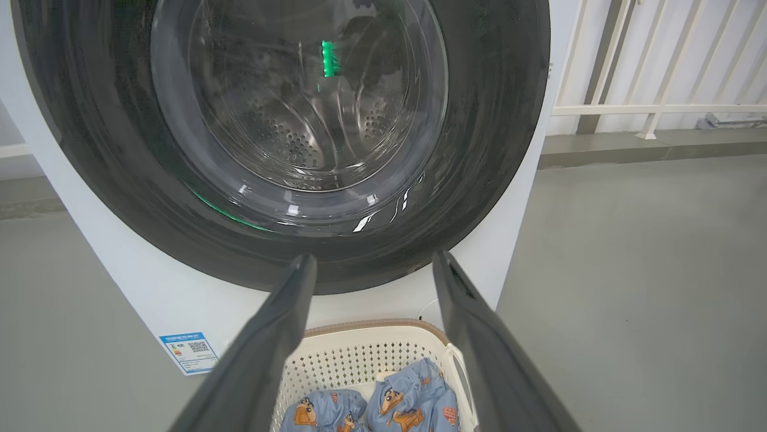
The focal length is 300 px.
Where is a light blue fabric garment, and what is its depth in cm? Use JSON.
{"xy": [328, 411], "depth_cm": 43.0}
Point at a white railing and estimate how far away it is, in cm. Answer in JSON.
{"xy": [688, 71], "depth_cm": 124.0}
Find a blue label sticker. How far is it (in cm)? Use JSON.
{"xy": [187, 345], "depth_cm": 45.6}
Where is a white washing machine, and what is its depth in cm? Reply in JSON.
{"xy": [254, 132], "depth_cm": 35.9}
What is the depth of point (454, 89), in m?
0.306
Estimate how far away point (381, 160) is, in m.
0.396
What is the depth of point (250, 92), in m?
0.337
